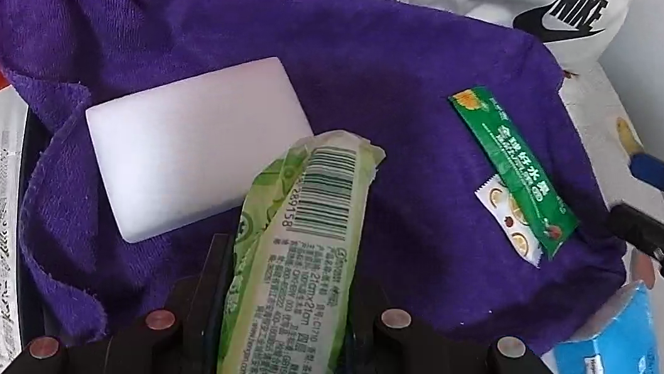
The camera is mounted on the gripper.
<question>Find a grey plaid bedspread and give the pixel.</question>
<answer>I'd need a view that shows the grey plaid bedspread, and this one doesn't.</answer>
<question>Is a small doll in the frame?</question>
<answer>no</answer>
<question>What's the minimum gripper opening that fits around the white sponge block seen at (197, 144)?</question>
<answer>roughly 5.1 centimeters</answer>
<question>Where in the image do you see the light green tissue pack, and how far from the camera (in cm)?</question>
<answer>(300, 277), 8.3 centimeters</answer>
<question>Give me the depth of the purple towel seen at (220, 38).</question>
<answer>19.4 centimeters, roughly.</answer>
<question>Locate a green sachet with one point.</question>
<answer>(512, 170)</answer>
